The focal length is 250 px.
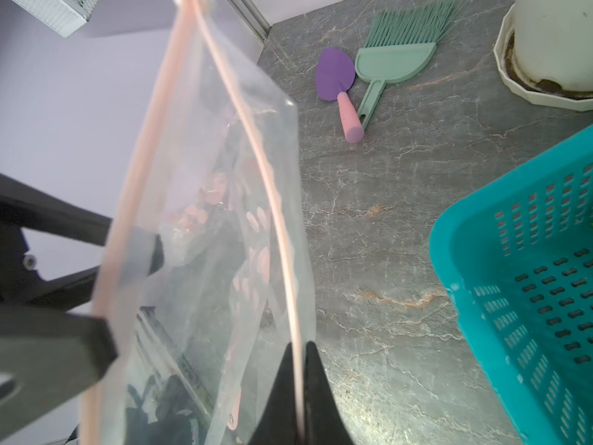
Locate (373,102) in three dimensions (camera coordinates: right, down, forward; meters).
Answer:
(0.112, -0.164, 0.359)

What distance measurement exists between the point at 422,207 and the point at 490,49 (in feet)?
0.638

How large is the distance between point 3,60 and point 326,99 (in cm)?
48.6

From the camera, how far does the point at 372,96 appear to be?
14.37 inches

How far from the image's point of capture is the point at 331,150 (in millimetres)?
391

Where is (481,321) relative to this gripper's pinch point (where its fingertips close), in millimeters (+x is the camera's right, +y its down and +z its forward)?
(112, 8, 56)

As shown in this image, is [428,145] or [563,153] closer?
[563,153]

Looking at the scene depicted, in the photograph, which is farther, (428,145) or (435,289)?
(428,145)

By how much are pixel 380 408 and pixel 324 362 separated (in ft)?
0.243

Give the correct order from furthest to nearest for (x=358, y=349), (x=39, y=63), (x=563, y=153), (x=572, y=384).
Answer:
(x=39, y=63) → (x=358, y=349) → (x=572, y=384) → (x=563, y=153)

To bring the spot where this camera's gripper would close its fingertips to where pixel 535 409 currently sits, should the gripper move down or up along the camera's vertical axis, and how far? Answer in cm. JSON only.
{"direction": "down", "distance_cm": 4.3}

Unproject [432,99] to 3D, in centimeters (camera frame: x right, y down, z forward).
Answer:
(17.5, -14.8, 31.6)

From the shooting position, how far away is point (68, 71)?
0.414 meters

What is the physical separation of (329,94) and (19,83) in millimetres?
482

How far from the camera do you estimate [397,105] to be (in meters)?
0.343

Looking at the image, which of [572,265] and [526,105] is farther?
[526,105]

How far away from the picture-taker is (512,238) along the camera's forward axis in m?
0.204

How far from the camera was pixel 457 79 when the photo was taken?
0.996ft

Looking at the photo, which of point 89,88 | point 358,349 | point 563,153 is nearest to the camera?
point 563,153

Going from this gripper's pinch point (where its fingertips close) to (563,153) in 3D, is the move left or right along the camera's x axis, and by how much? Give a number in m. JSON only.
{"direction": "right", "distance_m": 0.163}

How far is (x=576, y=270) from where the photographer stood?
20.6 centimetres

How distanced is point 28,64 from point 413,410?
67.5 cm

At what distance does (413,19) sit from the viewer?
14.07 inches

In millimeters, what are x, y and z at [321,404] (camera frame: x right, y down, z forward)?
(6, 44, 65)

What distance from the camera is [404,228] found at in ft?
0.971

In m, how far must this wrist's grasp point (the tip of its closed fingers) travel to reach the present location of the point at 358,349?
0.226

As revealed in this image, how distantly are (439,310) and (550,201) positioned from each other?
0.432ft
